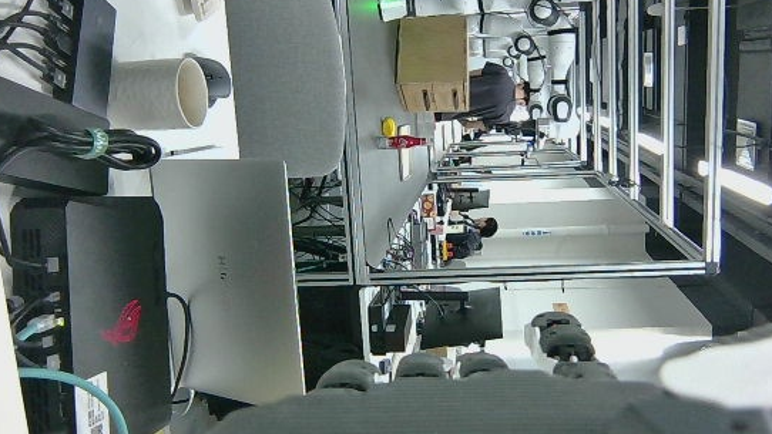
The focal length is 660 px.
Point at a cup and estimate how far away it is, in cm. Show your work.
Location: (157, 93)
Edge pixels: (110, 93), (207, 93)
Apparent span = 207 − 110 = 97 px
Real span ≈ 10.8 cm
Depth = focal length × real span / apparent span = 660 × 10.8 / 97 = 73.5 cm
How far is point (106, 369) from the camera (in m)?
0.691
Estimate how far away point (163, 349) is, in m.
0.779
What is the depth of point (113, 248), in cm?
71.3
